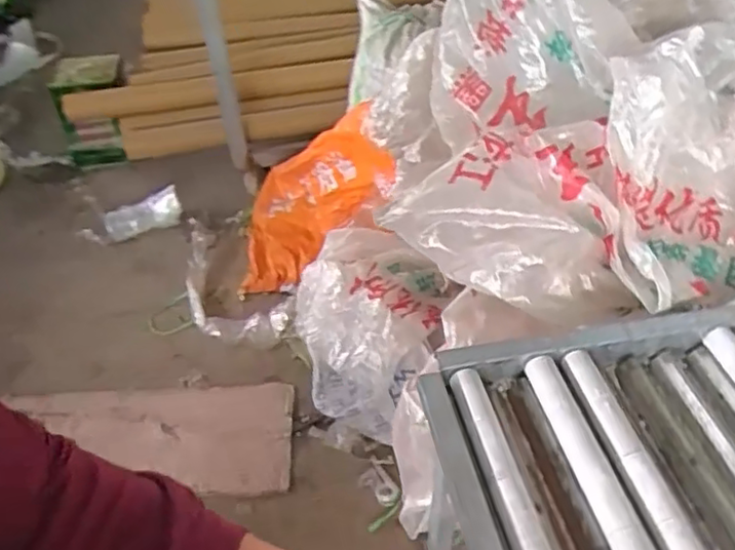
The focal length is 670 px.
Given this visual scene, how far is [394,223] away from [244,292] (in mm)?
942

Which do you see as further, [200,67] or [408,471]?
[200,67]

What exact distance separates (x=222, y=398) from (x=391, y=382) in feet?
1.644

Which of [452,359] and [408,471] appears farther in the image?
[408,471]

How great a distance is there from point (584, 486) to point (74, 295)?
1.613 metres

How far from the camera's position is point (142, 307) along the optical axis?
1.891 metres

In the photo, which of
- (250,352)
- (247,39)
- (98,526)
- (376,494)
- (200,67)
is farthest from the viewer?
(247,39)

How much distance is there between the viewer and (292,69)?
6.771 feet

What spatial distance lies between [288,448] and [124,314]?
2.177 feet

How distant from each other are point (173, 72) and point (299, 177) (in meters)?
0.471

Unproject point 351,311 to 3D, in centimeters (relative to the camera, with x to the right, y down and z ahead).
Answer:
(-3.3, 7.6, 140.1)

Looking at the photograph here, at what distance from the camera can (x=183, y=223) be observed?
2.047m

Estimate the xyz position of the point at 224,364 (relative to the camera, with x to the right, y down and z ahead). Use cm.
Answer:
(-37.3, 23.4, 175.4)

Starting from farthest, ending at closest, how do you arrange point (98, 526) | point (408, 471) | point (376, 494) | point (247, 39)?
1. point (247, 39)
2. point (376, 494)
3. point (408, 471)
4. point (98, 526)

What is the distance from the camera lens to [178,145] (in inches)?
79.90

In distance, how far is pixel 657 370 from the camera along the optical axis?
2.974ft

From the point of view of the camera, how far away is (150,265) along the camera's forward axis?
1.963m

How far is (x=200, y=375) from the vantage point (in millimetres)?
1728

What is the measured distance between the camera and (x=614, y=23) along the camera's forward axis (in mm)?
1129

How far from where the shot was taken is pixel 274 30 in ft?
7.552

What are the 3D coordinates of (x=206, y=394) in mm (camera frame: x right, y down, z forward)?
(-396, 295, 1662)

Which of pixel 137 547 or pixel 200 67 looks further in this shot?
pixel 200 67

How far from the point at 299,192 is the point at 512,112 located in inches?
32.12
